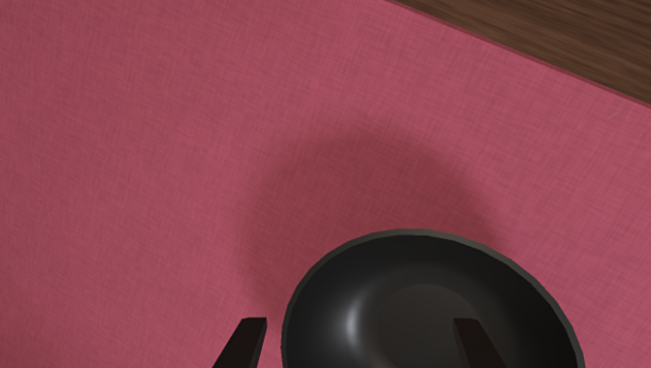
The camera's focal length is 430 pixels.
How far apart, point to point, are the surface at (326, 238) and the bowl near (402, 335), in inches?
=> 2.7 in
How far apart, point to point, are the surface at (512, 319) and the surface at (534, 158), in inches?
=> 3.2 in
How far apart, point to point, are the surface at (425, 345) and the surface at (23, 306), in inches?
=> 12.3 in
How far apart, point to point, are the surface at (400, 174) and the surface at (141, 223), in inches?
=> 7.0 in
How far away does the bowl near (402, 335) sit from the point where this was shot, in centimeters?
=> 24.1 cm
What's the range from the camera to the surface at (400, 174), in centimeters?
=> 22.8 cm
